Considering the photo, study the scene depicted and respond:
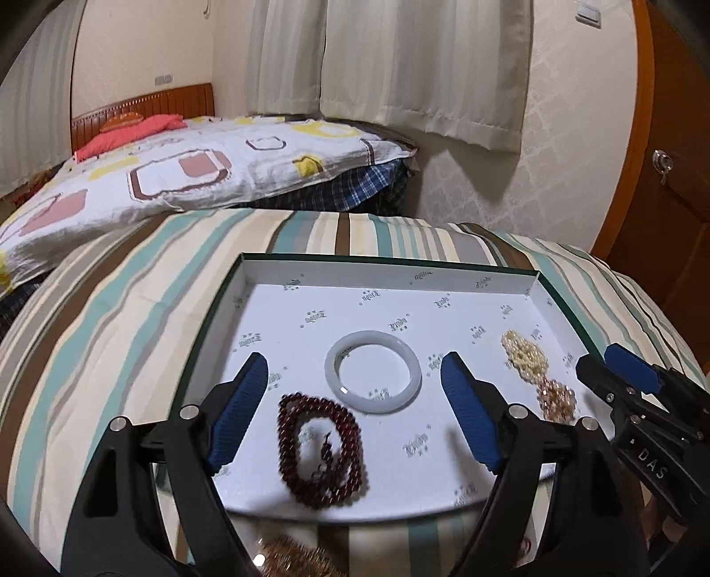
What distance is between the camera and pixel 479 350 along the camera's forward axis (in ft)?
0.71

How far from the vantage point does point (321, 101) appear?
103.9cm

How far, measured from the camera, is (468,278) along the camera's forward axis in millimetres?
269

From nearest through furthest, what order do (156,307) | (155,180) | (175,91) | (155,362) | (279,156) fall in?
(155,362), (156,307), (155,180), (279,156), (175,91)

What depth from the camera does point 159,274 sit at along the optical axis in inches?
10.08

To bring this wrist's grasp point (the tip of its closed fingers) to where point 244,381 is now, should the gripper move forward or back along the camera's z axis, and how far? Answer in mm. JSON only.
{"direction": "back", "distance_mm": 42}

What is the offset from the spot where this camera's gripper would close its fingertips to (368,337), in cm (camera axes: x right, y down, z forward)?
(1.0, 0.5, 8.4)

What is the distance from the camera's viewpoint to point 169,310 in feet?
0.71

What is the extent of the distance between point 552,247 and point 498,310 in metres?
0.34

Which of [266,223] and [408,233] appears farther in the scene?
[266,223]

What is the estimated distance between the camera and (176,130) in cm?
123.9

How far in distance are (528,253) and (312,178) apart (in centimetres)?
54.9

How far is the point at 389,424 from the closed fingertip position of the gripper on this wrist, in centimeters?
6.7

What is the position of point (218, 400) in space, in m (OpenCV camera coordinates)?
(-0.045, 0.037, 0.076)

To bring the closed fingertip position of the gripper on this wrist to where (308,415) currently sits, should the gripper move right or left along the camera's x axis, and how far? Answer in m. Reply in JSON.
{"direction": "left", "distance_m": 0.030}

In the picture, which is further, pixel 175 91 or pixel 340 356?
pixel 175 91

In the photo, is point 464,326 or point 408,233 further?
point 408,233

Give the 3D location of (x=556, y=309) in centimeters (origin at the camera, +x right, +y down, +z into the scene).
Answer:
(21.6, 2.5, 23.6)

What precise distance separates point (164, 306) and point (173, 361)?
0.07 metres

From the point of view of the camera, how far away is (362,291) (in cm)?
26.5

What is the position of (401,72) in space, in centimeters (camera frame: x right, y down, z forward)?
(15.1, -70.5, 68.7)

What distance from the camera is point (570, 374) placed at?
0.19 metres

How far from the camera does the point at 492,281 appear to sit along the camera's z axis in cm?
27.3

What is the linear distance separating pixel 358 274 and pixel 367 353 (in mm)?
82

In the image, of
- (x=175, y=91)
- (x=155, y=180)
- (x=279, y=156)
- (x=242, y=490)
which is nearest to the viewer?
(x=242, y=490)

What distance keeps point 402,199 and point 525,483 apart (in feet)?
3.56

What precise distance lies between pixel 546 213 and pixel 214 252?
894mm
